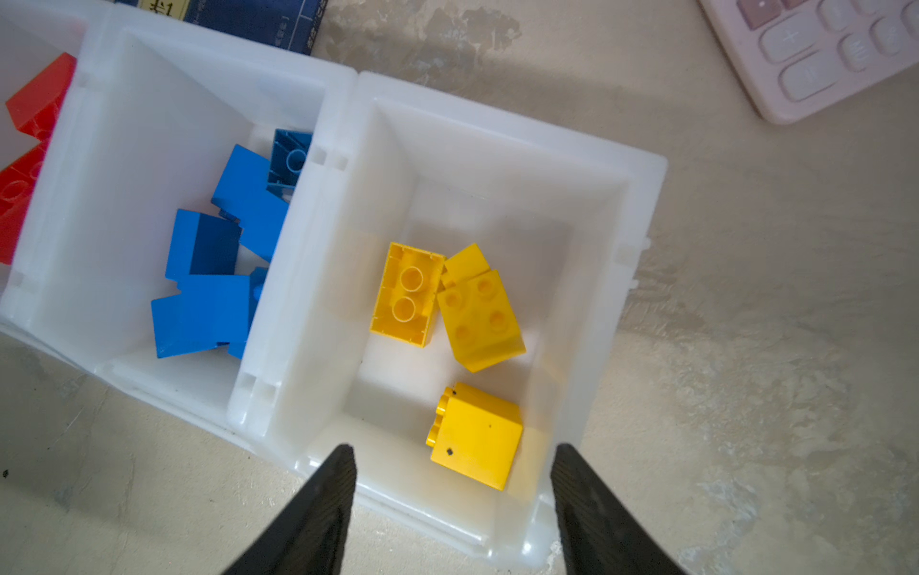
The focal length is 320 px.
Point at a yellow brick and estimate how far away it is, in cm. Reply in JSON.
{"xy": [407, 300], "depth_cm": 17.8}
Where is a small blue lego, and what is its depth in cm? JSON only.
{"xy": [206, 236], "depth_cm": 19.0}
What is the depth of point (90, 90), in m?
0.144
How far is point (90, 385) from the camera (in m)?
0.230
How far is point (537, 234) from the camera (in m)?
0.191
